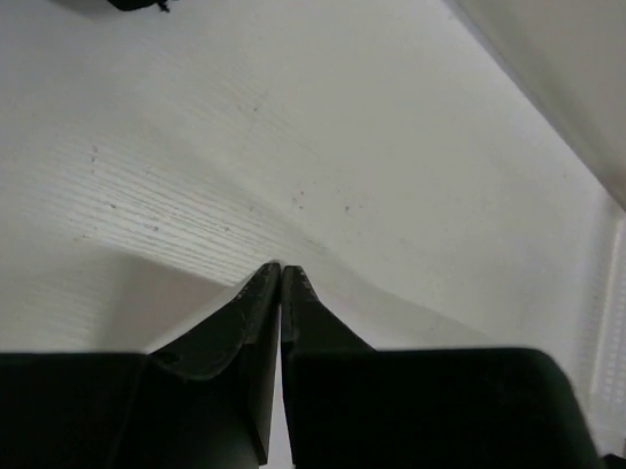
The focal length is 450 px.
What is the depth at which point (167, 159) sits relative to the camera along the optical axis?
0.739 ft

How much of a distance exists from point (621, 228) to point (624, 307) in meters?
0.111

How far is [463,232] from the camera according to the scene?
0.391m

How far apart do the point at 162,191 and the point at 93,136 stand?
41 mm

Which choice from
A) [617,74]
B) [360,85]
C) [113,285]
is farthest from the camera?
[617,74]

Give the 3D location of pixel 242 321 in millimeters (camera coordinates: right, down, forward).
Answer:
(-15, 18, 94)

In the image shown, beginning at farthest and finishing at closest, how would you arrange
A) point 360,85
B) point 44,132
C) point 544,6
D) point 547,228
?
point 547,228 → point 544,6 → point 360,85 → point 44,132

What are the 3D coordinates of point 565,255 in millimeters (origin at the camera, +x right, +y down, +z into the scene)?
(289, 24, 522)

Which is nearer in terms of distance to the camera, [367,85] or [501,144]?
[367,85]

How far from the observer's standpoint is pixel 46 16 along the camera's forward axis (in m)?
0.188

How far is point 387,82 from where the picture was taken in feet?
1.069

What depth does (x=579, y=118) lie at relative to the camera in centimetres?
51.9

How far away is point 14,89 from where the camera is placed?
0.182 m

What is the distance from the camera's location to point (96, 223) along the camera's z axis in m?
0.205

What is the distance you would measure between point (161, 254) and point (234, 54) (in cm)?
11.8

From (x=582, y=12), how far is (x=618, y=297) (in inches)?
14.85

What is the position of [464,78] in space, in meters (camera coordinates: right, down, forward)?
(0.130, -0.134, 0.388)

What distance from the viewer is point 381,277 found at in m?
0.328

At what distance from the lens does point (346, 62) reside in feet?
0.984

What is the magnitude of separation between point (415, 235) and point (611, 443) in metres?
0.513

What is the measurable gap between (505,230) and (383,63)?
0.212 meters

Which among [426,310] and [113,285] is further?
[426,310]

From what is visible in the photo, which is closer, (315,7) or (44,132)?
(44,132)
